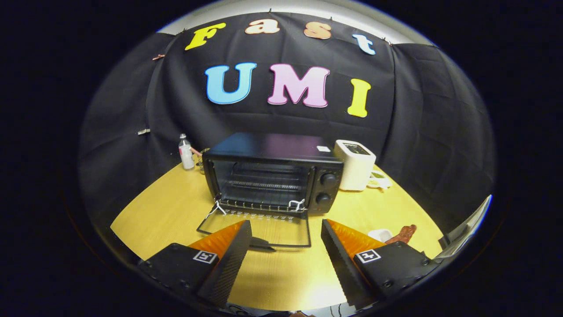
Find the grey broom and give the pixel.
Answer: Not in this picture.
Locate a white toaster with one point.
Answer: (354, 165)
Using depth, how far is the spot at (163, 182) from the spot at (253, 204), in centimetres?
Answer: About 49.3 centimeters.
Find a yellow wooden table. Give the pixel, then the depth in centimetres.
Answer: (167, 211), 32.6 centimeters
